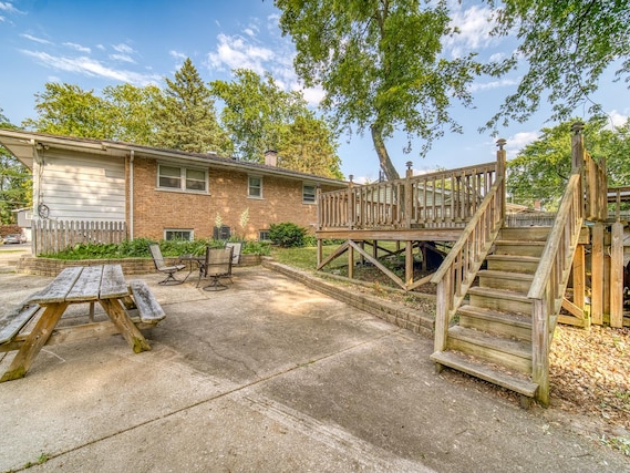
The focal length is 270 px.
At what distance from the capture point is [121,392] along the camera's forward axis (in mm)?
2369

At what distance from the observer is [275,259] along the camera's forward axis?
31.3ft

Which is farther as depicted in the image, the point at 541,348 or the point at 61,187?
the point at 61,187

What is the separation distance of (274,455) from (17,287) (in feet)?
25.4

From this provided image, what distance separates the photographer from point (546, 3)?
21.3 feet

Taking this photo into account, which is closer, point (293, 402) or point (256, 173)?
point (293, 402)

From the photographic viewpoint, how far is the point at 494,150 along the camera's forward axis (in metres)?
4.38

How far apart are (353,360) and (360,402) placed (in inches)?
29.9

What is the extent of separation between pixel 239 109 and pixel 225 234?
24144 millimetres

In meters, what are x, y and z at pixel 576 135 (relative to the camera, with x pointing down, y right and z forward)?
(-1.46, 3.78, 3.92)

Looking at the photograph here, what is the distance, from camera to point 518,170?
24.8 m

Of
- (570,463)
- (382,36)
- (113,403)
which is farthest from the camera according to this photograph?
(382,36)

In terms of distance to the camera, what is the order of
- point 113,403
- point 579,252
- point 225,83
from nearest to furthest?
1. point 113,403
2. point 579,252
3. point 225,83

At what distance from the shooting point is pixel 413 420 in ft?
6.97

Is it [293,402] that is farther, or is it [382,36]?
[382,36]

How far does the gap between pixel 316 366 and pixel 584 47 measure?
10513 millimetres

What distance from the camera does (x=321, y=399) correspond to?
2.34 metres

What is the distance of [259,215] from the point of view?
13199 millimetres

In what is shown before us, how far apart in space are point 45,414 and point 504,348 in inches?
157

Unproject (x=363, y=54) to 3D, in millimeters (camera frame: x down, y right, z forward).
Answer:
(-7099, 1894, 10527)

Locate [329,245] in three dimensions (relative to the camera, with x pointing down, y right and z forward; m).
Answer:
(0.46, 0.74, 14.14)

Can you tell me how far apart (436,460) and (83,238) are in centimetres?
1075

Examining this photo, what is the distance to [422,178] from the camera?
5.28 metres
